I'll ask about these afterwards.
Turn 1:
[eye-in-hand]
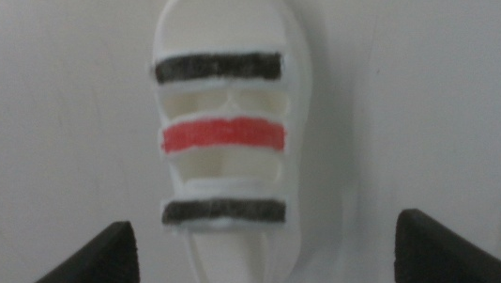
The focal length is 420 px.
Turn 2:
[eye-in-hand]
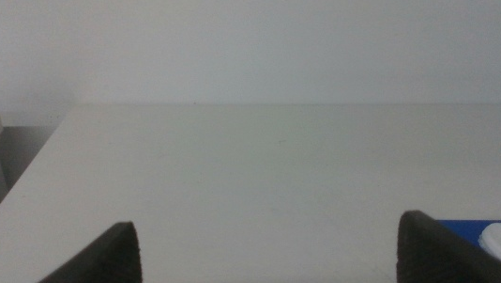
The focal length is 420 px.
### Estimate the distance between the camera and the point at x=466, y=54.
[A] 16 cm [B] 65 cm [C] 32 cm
[B] 65 cm

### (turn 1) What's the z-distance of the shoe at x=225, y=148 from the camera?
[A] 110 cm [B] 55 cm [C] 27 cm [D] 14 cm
[D] 14 cm

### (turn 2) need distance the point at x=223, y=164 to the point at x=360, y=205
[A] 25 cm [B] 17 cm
[B] 17 cm

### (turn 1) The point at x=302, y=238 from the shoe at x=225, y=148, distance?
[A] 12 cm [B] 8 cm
[B] 8 cm

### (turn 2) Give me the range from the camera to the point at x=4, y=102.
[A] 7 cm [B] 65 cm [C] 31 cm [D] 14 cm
[B] 65 cm

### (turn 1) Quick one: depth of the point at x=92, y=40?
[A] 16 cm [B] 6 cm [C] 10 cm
[A] 16 cm

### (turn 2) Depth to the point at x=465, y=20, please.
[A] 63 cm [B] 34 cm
[A] 63 cm

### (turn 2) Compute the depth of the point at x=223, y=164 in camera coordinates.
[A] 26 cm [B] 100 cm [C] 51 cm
[C] 51 cm

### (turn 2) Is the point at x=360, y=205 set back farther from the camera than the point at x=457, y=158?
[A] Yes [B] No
[B] No

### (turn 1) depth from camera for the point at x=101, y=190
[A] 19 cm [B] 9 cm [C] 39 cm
[A] 19 cm

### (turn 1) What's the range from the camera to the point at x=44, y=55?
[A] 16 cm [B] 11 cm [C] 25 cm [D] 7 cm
[A] 16 cm

